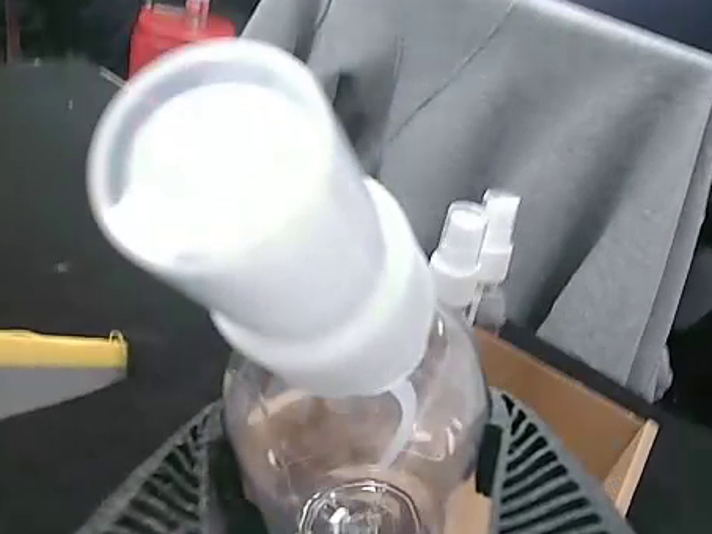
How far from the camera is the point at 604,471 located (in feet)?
1.256

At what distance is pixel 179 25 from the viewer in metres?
1.355

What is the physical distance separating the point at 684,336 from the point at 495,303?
52.8 cm

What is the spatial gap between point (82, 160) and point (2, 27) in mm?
960

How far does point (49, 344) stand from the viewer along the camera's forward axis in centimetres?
19.0

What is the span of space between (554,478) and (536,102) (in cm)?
53.4

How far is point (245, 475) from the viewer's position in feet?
0.393

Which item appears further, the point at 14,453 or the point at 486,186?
the point at 486,186

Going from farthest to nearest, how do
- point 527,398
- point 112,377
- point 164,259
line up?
1. point 527,398
2. point 112,377
3. point 164,259

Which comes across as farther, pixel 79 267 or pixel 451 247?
pixel 79 267

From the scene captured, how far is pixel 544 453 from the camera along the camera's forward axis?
0.109 metres

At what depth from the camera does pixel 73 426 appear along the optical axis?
1.099ft

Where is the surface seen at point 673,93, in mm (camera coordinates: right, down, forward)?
(245, -134, 550)

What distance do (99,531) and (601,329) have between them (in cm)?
59.3

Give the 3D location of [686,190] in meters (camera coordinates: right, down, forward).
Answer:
(0.261, -0.060, 0.563)

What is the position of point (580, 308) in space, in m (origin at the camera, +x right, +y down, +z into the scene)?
(0.204, 0.038, 0.643)

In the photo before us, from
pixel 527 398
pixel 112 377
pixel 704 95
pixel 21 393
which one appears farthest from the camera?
pixel 704 95

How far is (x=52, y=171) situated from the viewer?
0.513 metres

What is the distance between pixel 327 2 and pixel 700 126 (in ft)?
1.134

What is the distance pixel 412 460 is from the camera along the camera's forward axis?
0.375 ft

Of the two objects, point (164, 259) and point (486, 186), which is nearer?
point (164, 259)

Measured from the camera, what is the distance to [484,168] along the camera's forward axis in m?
0.652

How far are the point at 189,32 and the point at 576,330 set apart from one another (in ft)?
3.266
